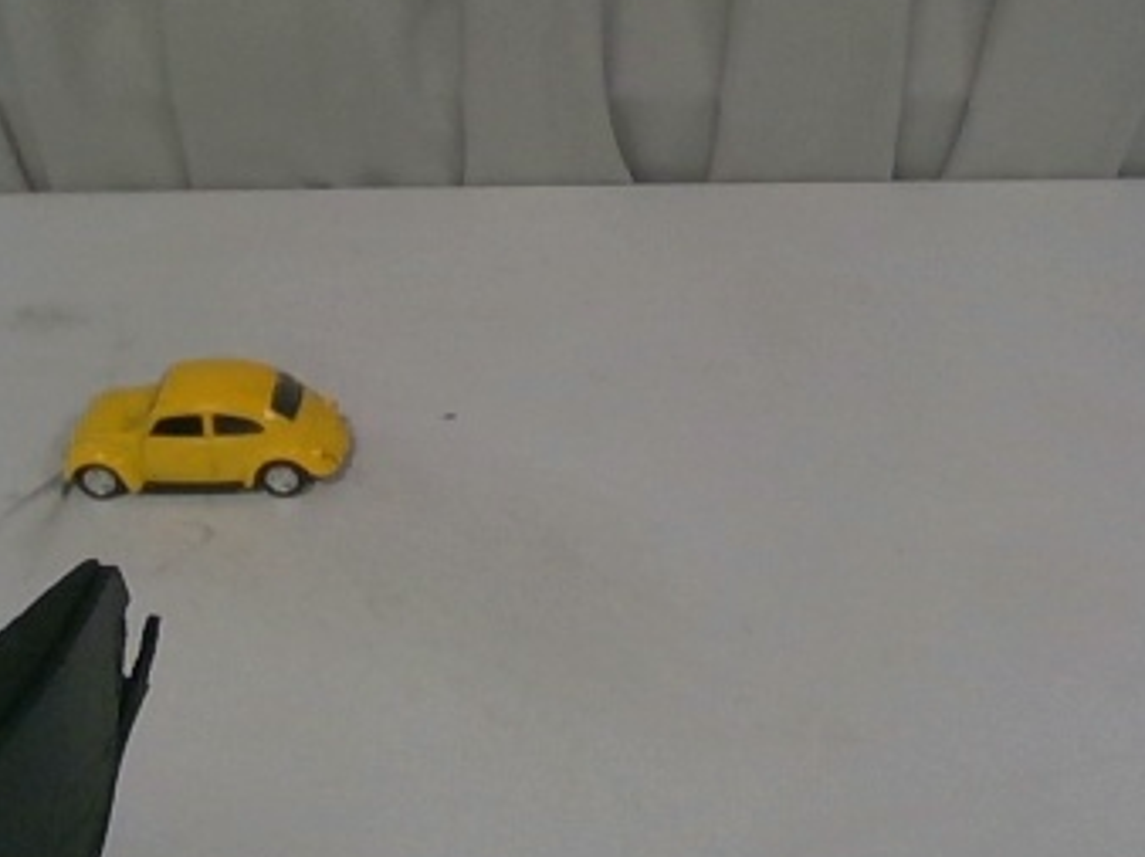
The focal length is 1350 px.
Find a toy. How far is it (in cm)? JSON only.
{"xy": [225, 421], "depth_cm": 48.8}
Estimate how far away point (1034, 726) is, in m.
0.41
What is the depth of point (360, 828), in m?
0.39
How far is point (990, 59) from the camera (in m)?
0.64
